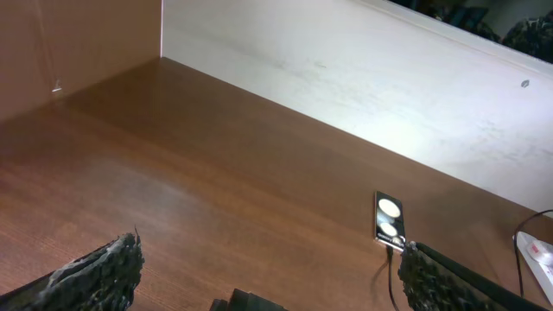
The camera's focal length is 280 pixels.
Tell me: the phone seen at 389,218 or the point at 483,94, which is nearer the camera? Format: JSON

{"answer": "phone seen at 389,218"}

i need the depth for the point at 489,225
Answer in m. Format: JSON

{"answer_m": 0.775}

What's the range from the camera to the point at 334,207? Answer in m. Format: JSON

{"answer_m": 0.631}

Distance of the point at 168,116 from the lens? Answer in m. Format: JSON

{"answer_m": 0.696}

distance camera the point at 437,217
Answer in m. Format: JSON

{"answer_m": 0.726}

